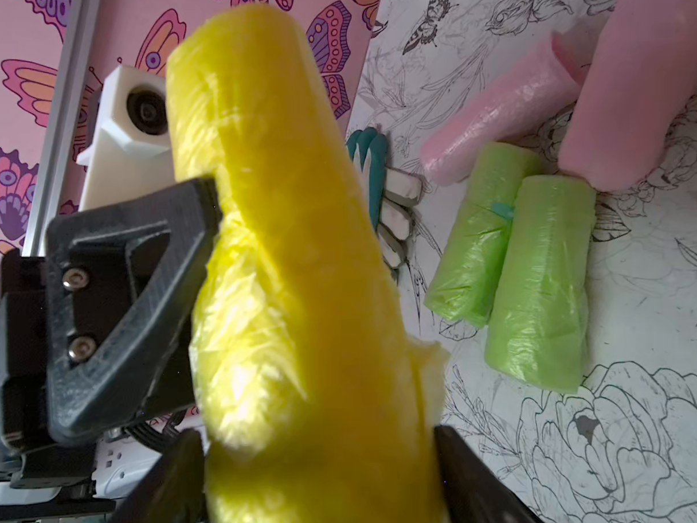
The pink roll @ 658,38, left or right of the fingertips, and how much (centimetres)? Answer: right by 20 centimetres
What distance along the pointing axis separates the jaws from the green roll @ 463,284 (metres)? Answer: approximately 0.20 metres
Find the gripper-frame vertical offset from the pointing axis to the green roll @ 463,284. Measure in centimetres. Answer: down by 9 centimetres
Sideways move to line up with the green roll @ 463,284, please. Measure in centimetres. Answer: right by 12 centimetres
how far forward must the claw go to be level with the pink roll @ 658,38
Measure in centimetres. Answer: approximately 19 centimetres
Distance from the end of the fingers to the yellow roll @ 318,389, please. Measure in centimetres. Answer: approximately 3 centimetres
